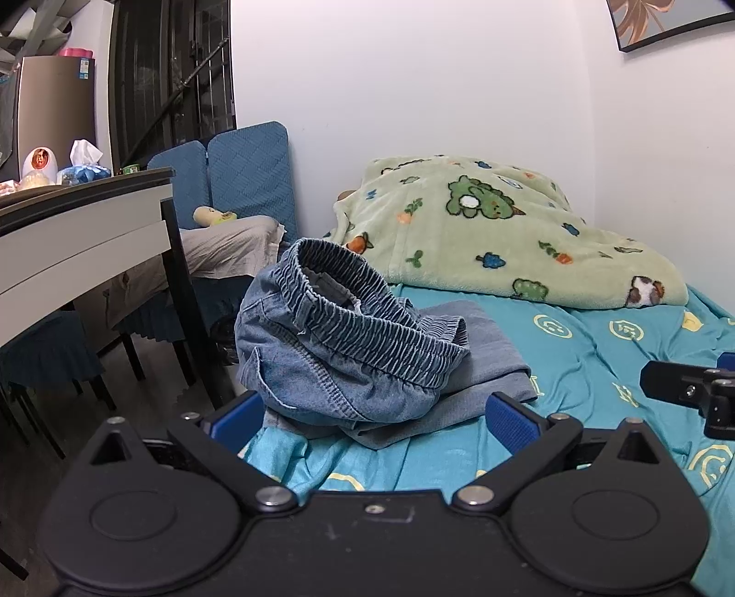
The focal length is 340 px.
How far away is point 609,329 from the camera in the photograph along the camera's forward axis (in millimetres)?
505

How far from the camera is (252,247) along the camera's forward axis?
88.5cm

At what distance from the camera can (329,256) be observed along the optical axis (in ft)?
1.058

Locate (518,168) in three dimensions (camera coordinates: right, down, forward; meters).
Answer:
(0.506, -0.516, 1.056)

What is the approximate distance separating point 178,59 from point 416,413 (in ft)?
5.972

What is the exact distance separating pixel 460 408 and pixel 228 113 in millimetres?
1470

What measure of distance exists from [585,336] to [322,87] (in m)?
1.194

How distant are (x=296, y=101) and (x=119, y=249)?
0.925m

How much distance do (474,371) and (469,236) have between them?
15.87 inches

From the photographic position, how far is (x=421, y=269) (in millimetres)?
681

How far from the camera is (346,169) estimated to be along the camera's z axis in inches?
47.32

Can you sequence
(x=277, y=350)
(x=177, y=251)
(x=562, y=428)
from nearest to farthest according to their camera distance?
1. (x=562, y=428)
2. (x=277, y=350)
3. (x=177, y=251)

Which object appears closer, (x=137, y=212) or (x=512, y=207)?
(x=137, y=212)

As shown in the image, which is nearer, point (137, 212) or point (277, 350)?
point (277, 350)

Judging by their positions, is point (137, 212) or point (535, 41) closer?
point (137, 212)

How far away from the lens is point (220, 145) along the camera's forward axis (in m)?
1.104

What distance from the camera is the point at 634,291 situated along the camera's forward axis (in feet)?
1.749

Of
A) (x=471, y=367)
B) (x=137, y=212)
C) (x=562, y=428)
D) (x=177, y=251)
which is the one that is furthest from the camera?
(x=177, y=251)

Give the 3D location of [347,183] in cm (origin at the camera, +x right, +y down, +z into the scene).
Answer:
(-10.6, -49.4, 122.5)

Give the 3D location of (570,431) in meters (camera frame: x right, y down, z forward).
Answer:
(0.055, 0.033, 0.081)

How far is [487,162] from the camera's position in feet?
3.505

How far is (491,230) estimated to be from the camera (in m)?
0.692

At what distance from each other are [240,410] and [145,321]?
43.75 inches
